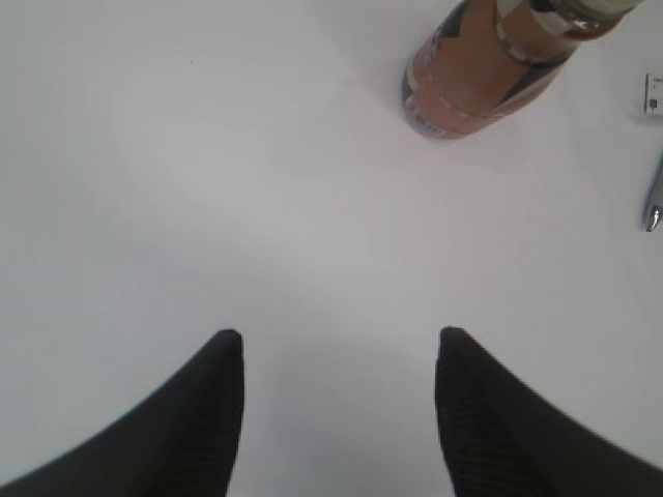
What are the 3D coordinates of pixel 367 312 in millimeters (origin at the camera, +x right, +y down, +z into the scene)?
(21, 46, 295)

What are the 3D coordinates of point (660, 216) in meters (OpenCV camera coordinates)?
(0.207, -0.010, 0.324)

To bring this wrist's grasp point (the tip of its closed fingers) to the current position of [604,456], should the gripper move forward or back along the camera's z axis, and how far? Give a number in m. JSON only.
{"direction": "back", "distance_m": 0.050}

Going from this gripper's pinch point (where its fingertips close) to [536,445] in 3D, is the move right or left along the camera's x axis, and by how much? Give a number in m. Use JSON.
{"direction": "right", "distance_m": 0.027}

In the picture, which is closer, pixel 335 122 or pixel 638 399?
pixel 335 122

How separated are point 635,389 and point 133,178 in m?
0.327

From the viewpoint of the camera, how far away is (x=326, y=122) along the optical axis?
0.294m

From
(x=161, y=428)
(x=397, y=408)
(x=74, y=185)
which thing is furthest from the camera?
(x=397, y=408)

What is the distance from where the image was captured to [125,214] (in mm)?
275

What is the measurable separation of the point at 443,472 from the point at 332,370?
9.1cm

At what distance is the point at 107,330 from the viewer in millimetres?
272

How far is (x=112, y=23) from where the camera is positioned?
0.277 m

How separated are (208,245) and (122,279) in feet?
0.157

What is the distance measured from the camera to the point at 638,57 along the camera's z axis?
1.069ft

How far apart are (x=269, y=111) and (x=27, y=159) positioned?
5.08 inches

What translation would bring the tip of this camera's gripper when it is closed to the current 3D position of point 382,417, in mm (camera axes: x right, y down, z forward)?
(27, 76, 175)

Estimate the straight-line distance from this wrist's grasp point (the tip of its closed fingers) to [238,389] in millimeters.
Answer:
24

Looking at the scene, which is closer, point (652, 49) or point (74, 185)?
point (74, 185)

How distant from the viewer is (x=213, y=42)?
0.285 metres

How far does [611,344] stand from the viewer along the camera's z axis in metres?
0.320

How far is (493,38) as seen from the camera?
0.202m

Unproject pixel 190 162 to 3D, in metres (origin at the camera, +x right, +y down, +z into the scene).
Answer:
(-0.078, -0.039, 0.281)

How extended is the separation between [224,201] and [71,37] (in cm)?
11.7

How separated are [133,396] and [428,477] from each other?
17.3 centimetres

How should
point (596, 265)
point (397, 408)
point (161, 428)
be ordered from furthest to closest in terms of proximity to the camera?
point (596, 265) > point (397, 408) > point (161, 428)

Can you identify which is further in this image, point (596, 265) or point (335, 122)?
point (596, 265)

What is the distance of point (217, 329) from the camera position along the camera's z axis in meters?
0.281
